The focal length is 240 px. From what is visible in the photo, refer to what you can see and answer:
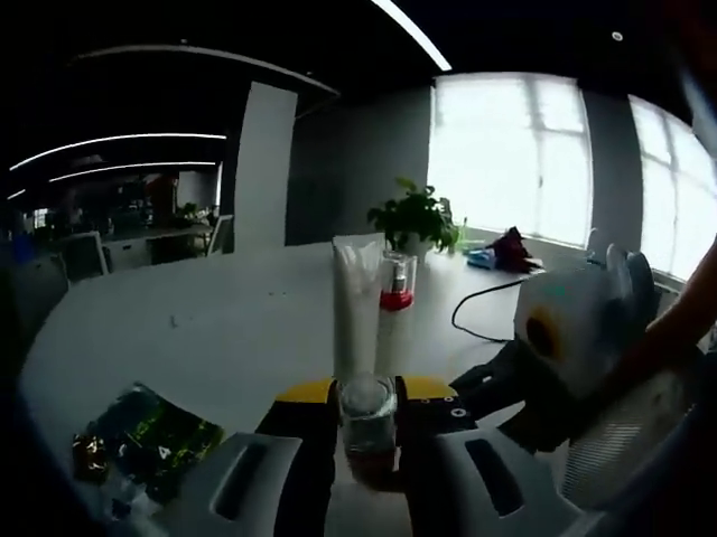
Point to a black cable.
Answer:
[454,314]

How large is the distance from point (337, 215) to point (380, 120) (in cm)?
139.7

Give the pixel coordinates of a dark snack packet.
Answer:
(141, 441)

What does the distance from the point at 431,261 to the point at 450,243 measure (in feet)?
0.39

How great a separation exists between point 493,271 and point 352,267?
950 millimetres

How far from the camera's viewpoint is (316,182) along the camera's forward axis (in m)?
3.30

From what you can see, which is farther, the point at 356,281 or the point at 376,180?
the point at 376,180

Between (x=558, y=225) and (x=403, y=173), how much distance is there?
1753 millimetres

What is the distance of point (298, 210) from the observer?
11.699 ft

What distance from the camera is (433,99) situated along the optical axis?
2.12 m

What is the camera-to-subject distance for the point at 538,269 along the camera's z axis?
1.04 meters

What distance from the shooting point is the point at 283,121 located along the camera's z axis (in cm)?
247.6

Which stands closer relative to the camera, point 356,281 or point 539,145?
point 356,281

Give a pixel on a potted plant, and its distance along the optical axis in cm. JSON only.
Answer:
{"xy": [417, 218], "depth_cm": 90.8}

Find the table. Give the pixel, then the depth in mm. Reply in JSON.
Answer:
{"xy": [201, 336], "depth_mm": 321}

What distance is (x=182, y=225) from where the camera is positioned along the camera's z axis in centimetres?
222.6

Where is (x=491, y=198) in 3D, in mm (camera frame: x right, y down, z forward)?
(1244, -685, 2021)

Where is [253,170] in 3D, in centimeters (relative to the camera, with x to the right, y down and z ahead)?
(-128.6, -114.0, 238.7)

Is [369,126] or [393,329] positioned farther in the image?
[369,126]

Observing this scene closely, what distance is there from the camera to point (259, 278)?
0.65 metres

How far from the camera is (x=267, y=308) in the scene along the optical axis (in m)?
0.46
